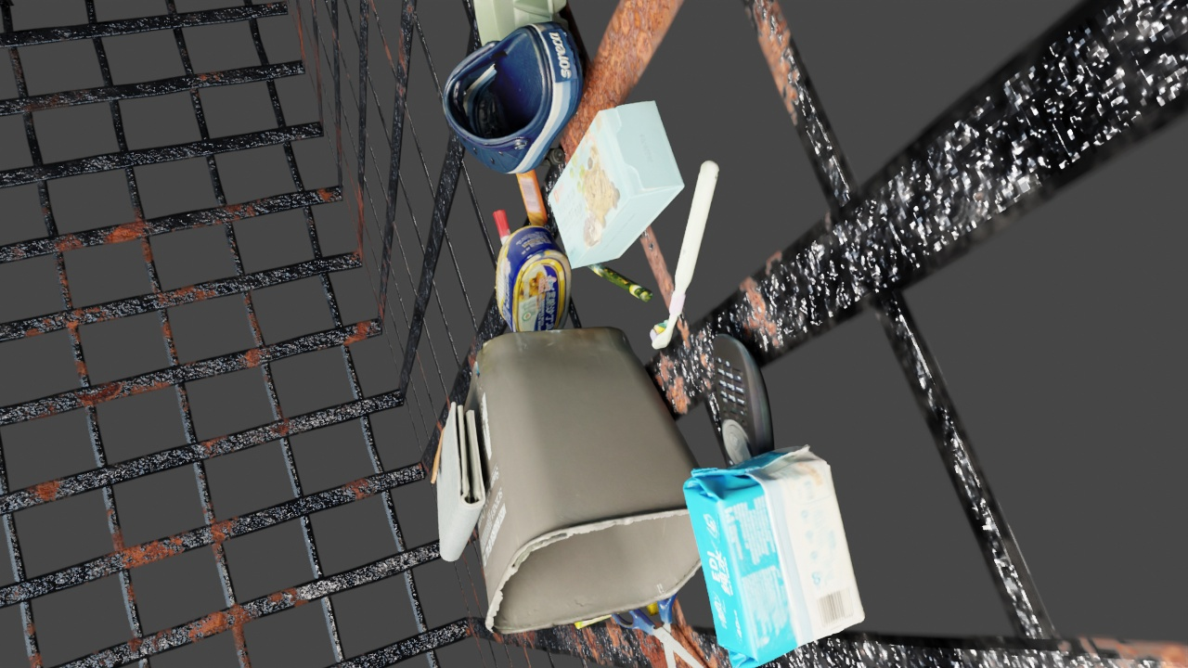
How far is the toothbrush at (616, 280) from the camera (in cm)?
82.5
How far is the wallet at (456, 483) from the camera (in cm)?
77.5
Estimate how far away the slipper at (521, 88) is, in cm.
79.7
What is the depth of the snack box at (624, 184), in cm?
71.8
